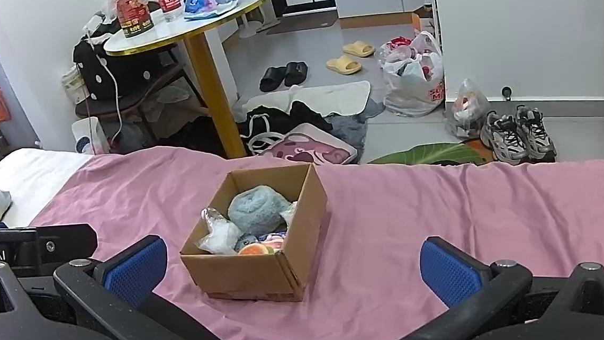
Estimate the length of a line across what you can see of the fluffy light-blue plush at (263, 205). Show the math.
True span ≈ 8.1 cm
Opposite edges: (241, 230), (276, 191)
Span in pixels = √((276 - 241)² + (230 - 191)²) = 52 px
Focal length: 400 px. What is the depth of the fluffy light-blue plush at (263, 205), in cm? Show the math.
Depth = focal length · true span / span in pixels = 400 · 8.1 / 52 = 62.3 cm
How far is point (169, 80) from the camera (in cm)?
178.3
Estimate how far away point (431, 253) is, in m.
0.12
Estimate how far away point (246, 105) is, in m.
2.08
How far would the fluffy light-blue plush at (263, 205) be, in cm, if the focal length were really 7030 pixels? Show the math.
Depth = focal length · true span / span in pixels = 7030 · 8.1 / 52 = 1095.1 cm
